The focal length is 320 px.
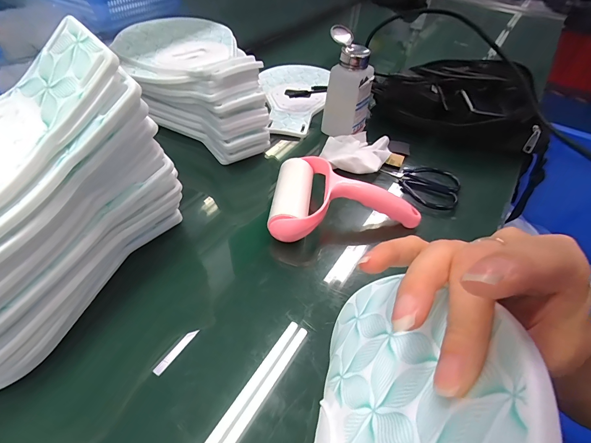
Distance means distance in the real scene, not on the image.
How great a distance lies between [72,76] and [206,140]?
0.268m

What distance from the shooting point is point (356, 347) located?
0.179 meters

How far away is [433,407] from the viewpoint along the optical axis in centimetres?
11.3

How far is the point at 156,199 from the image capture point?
29.9cm

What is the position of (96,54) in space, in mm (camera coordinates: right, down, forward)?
(-129, -108, 206)

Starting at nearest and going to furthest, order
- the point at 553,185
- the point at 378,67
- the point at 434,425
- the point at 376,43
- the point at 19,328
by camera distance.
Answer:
the point at 434,425, the point at 19,328, the point at 553,185, the point at 376,43, the point at 378,67

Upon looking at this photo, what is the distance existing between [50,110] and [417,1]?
122.2 centimetres

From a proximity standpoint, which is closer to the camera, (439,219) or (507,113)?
(439,219)

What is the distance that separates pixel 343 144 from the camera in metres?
0.485

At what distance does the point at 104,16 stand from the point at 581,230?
1.232 meters

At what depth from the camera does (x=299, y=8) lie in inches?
58.93

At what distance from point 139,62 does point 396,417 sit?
496 mm

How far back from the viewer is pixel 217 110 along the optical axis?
15.21 inches

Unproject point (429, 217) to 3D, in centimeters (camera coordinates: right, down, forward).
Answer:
(17.2, -0.6, 40.8)

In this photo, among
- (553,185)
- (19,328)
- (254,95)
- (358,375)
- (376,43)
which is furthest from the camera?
(376,43)

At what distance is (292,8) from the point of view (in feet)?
5.059

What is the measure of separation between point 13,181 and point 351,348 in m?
0.228

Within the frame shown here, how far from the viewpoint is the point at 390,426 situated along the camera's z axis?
0.124 meters

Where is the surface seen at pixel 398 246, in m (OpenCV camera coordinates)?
(0.051, 0.012, 0.157)

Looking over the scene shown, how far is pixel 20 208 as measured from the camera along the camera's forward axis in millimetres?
200

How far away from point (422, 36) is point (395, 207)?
134.9cm

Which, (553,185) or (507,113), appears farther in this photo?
(553,185)
